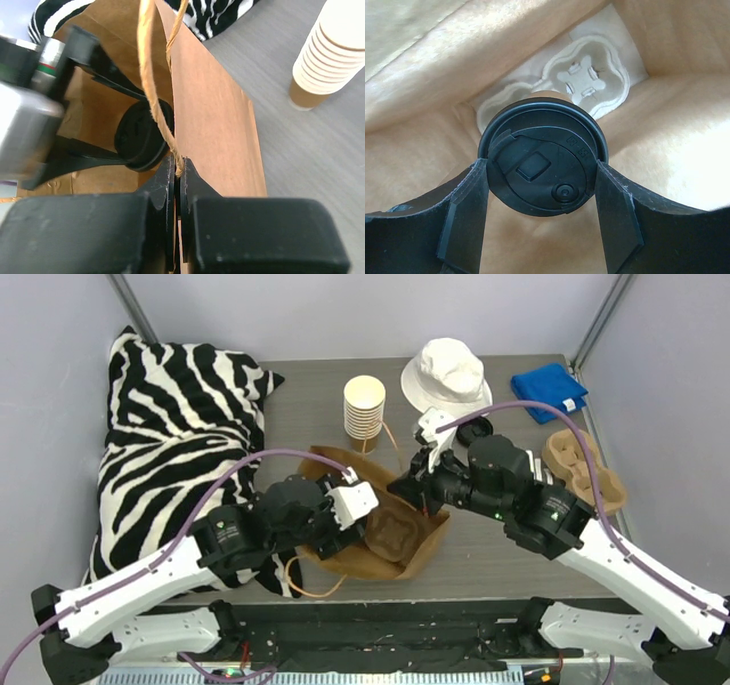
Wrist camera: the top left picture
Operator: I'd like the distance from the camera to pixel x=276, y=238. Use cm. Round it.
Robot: 3
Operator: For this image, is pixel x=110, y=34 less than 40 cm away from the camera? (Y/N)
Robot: Y
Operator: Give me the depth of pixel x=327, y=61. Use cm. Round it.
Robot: 31
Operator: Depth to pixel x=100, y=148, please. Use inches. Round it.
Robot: 9
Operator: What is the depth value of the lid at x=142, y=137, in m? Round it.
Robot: 0.24
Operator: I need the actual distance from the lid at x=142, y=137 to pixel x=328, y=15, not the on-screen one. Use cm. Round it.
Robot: 27
